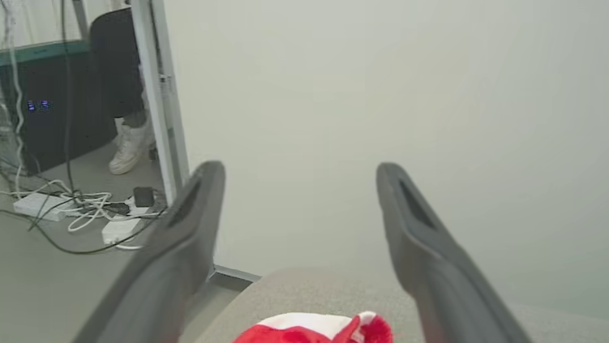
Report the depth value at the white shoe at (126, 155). 176.2 centimetres
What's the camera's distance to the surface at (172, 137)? 100.7 centimetres
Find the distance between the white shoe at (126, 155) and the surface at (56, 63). 47.7 centimetres
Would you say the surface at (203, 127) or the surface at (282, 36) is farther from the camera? The surface at (203, 127)
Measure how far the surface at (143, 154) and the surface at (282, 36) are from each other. 137.5 centimetres
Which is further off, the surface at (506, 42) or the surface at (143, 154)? The surface at (143, 154)
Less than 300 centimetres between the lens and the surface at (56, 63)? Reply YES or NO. YES
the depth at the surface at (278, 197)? 79.9 centimetres
